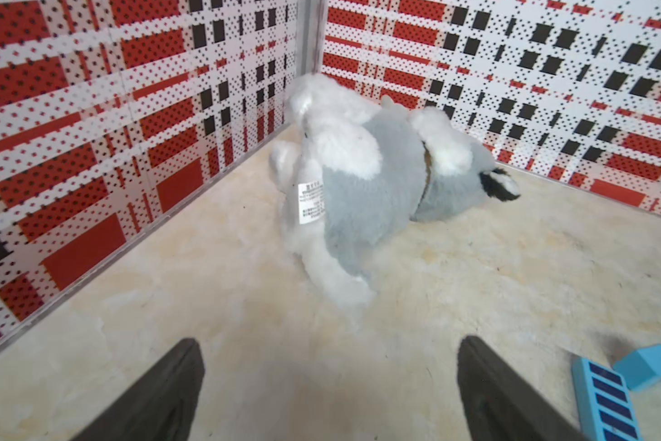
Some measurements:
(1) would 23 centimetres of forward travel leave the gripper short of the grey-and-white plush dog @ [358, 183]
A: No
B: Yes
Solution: A
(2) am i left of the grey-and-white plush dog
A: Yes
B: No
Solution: A
